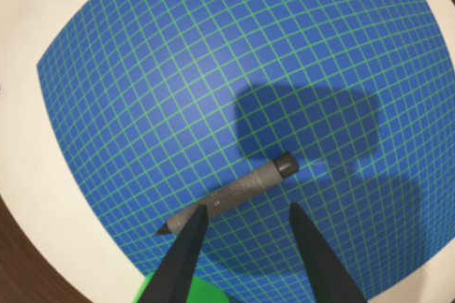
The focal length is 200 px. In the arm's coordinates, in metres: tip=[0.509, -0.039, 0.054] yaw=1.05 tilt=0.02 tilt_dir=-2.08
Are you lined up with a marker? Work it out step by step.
Marker: pixel (235, 192)
Where the gripper would land: (249, 196)
Offset right in the image ~ -0.007 m
Offset up in the image ~ 0.008 m
Image right, in the arm's axes = (cos(yaw), sin(yaw)) = (cos(1.05), sin(1.05)) = (0.498, 0.867)
Image up, in the arm's axes = (-sin(yaw), cos(yaw)) = (-0.867, 0.498)
Move = offset right * image right + offset up * image up = -0.007 * (0.498, 0.867) + 0.008 * (-0.867, 0.498) = (-0.010, -0.002) m
Target = tip + move = (0.509, -0.039) + (-0.010, -0.002) = (0.499, -0.041) m
Length of the move = sqrt((-0.010)**2 + (-0.002)**2) = 0.010 m
Lined up (within 0.02 m)? 0.010 < 0.02, so yes
